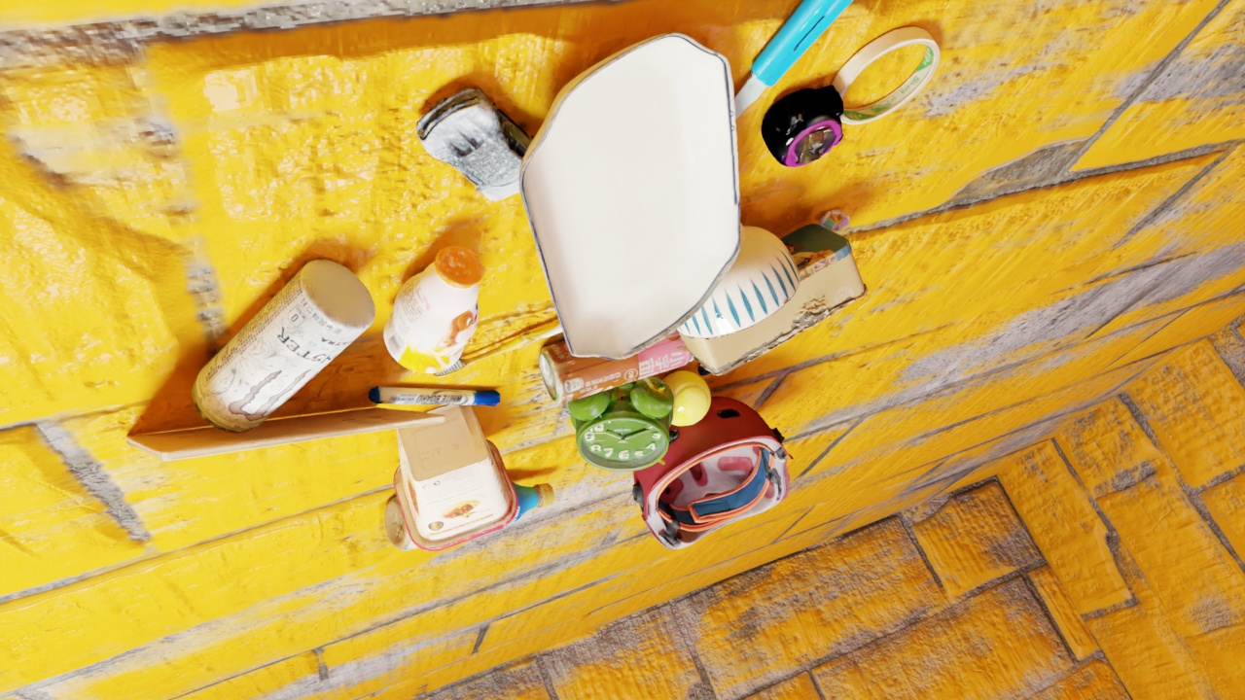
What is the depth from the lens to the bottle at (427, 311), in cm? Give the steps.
Opposite edges: (459, 246), (415, 371)
Actual size across the view ≈ 9.8 cm
Size in pixels = √((459 - 415)² + (371 - 246)²) = 133 px
Focal length ≈ 890 px
Distance from the camera = focal length · actual size / size in pixels = 890 · 9.8 / 133 = 65.6 cm
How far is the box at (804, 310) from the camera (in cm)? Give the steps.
Opposite edges: (686, 348), (850, 246)
Actual size across the view ≈ 17.8 cm
Size in pixels = √((850 - 686)² + (348 - 246)²) = 193 px
Distance from the camera = focal length · actual size / size in pixels = 890 · 17.8 / 193 = 82.1 cm
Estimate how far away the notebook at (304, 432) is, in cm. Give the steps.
Opposite edges: (141, 449), (445, 414)
Actual size across the view ≈ 24.3 cm
Size in pixels = √((445 - 141)² + (449 - 414)²) = 306 px
Distance from the camera = focal length · actual size / size in pixels = 890 · 24.3 / 306 = 70.7 cm
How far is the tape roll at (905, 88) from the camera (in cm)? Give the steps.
Opposite edges: (840, 117), (939, 47)
Actual size across the view ≈ 9.1 cm
Size in pixels = √((939 - 840)² + (117 - 47)²) = 121 px
Distance from the camera = focal length · actual size / size in pixels = 890 · 9.1 / 121 = 66.9 cm
